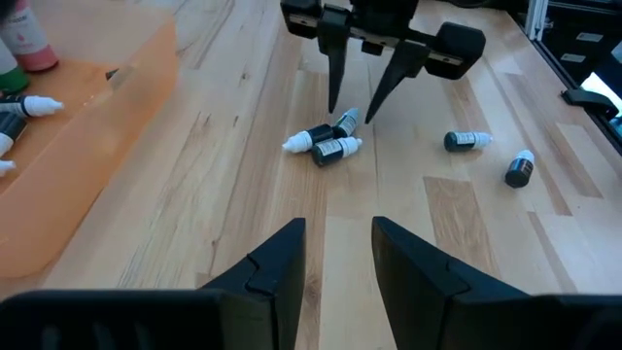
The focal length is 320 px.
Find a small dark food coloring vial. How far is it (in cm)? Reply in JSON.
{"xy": [461, 141], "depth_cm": 30.3}
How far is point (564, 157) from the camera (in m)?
0.330
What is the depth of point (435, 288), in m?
0.062
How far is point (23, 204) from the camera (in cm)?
17.4
